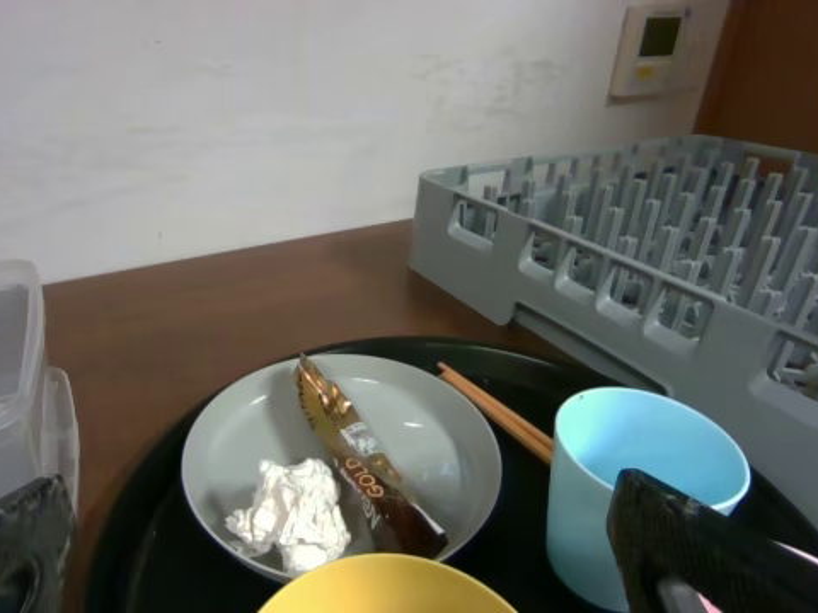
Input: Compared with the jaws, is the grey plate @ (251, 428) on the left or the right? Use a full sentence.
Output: In this image, the grey plate @ (251, 428) sits on the gripper's left.
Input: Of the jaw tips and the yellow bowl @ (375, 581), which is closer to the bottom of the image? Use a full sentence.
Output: The yellow bowl @ (375, 581) is nearer the bottom of the image than the jaw tips.
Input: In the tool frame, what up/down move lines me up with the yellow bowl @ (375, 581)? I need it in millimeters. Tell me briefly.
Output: Move 135 millimeters down.
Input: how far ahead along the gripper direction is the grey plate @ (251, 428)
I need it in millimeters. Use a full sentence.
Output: The axial distance from the jaws to the grey plate @ (251, 428) is 223 millimeters.
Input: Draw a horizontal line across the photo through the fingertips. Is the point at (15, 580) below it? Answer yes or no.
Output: Yes.
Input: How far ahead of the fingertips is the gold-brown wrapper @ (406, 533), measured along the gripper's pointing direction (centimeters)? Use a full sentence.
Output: Counting only the direction the gripper points, the gold-brown wrapper @ (406, 533) is ahead of the jaw tips by 12.1 centimeters.
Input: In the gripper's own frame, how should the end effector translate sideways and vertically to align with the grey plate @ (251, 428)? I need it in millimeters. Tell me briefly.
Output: Go 62 millimeters to the left and 160 millimeters down.
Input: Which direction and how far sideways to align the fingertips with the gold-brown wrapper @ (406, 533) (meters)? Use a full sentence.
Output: Laterally, the gold-brown wrapper @ (406, 533) lies away from the gripper tips by 0.030 meters to the right.
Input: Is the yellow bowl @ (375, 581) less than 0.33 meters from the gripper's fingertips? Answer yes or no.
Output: Yes.
